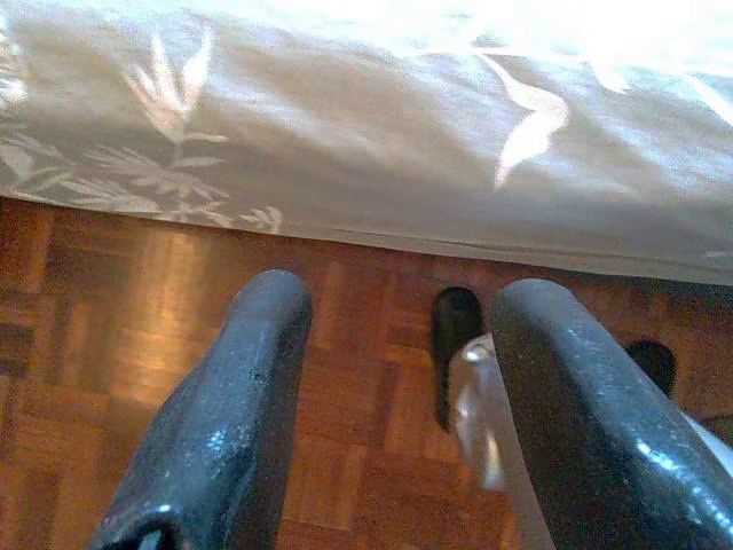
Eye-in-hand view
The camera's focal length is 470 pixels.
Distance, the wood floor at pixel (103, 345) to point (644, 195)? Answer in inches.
About 28.0 inches, straight-line.
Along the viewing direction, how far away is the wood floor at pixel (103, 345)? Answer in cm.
Roughly 68.3 centimeters from the viewpoint.
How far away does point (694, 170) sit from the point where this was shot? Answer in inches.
Depth: 9.0 inches.
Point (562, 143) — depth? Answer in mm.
Looks like 236 millimeters.
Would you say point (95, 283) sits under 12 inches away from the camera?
no
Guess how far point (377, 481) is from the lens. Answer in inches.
Close to 26.9 inches.
